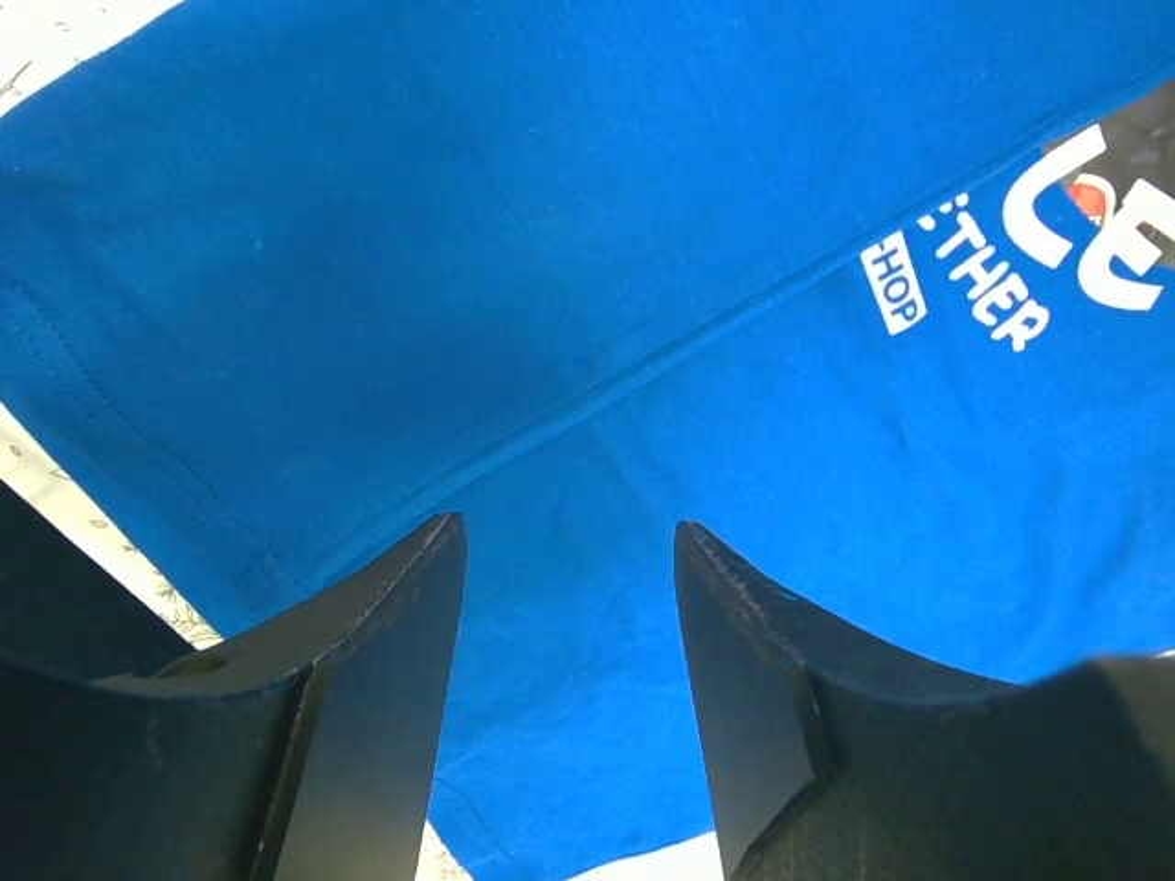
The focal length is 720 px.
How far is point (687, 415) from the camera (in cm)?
21.4
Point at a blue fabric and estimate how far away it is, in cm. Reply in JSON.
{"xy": [357, 267], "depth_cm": 18.4}
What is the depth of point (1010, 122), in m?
0.18
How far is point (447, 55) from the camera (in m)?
0.16
